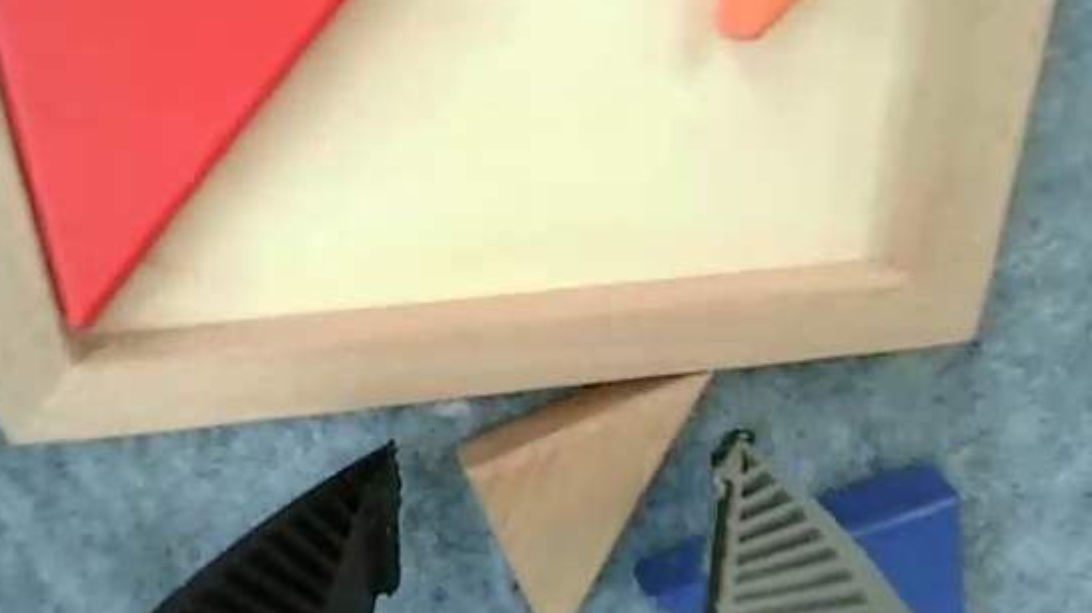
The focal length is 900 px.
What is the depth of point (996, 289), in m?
0.12
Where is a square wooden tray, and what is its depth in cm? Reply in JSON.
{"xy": [519, 181], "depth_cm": 10.6}
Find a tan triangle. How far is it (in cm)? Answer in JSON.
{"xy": [560, 477], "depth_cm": 11.7}
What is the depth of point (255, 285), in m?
0.11
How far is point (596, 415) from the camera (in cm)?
11.5
